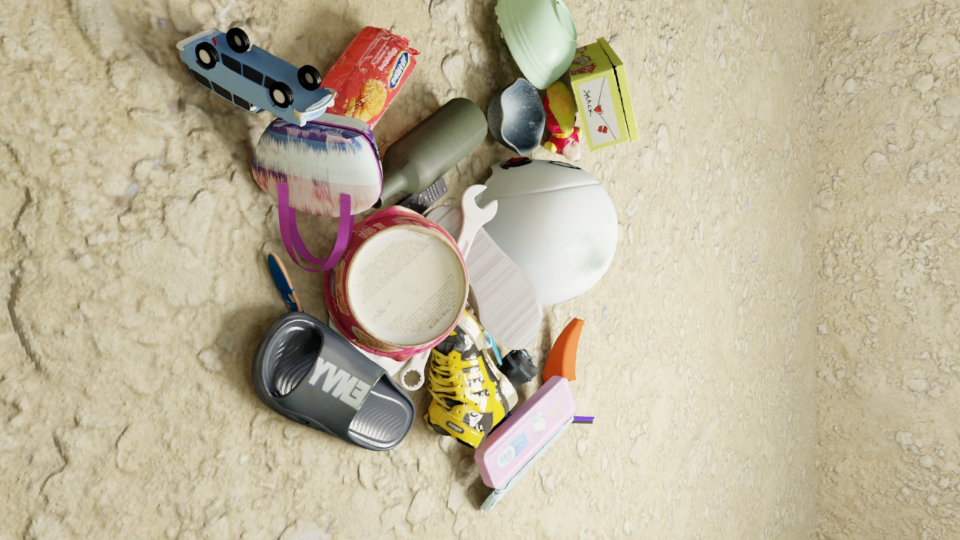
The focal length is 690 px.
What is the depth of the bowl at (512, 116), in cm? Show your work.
Edge pixels: (519, 78), (519, 155)
Physical size parallel to the image plane: about 11.5 cm
Size in the image = 155 - 78 = 77 px
Depth = focal length * physical size / size in the image = 690 * 11.5 / 77 = 103.1 cm
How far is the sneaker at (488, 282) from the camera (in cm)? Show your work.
Edge pixels: (454, 206), (526, 348)
Physical size parallel to the image plane: about 21.6 cm
Size in the image = sqrt((526 - 454)^2 + (348 - 206)^2) = 159 px
Depth = focal length * physical size / size in the image = 690 * 21.6 / 159 = 93.7 cm
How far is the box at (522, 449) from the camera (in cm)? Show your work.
Edge pixels: (565, 378), (482, 509)
Physical size parallel to the image plane: about 24.4 cm
Size in the image = sqrt((565 - 482)^2 + (509 - 378)^2) = 155 px
Depth = focal length * physical size / size in the image = 690 * 24.4 / 155 = 108.6 cm
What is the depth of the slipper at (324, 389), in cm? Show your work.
Edge pixels: (260, 341), (404, 437)
Physical size parallel to the image plane: about 20.0 cm
Size in the image = sqrt((404 - 260)^2 + (437 - 341)^2) = 173 px
Depth = focal length * physical size / size in the image = 690 * 20.0 / 173 = 79.8 cm
